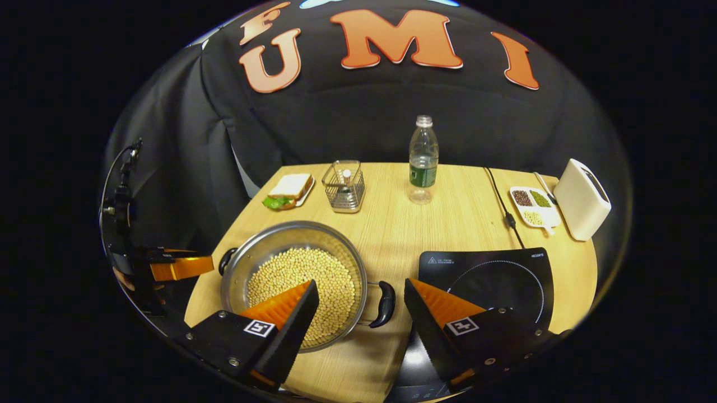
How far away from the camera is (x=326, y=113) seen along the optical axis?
1.633 feet

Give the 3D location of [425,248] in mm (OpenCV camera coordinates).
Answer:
(129, 97, 333)

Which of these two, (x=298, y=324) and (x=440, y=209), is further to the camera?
(x=440, y=209)

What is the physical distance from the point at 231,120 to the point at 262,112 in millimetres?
163

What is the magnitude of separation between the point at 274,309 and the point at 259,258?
274mm

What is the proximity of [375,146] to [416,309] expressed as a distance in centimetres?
55.4

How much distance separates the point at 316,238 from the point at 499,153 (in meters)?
0.638

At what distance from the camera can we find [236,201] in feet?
2.345

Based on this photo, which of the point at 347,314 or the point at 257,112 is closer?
the point at 347,314

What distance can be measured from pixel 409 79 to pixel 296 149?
489 mm

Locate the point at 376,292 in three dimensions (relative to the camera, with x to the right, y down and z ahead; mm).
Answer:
(29, 172, 281)

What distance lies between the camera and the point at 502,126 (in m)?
0.381

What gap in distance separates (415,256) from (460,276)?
0.113 m

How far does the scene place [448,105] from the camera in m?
0.395

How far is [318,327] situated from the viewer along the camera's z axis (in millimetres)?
208

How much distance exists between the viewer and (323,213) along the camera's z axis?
466mm

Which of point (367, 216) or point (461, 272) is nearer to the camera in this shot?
point (461, 272)

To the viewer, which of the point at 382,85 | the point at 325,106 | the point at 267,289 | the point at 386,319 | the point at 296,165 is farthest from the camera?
the point at 296,165

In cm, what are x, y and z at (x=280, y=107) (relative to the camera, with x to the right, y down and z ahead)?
(-27.9, -38.9, 49.7)

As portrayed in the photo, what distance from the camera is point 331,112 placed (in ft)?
1.614

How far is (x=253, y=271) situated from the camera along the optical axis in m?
0.294

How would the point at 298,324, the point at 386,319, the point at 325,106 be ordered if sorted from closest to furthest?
the point at 298,324 → the point at 386,319 → the point at 325,106

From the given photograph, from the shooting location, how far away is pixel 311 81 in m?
0.411
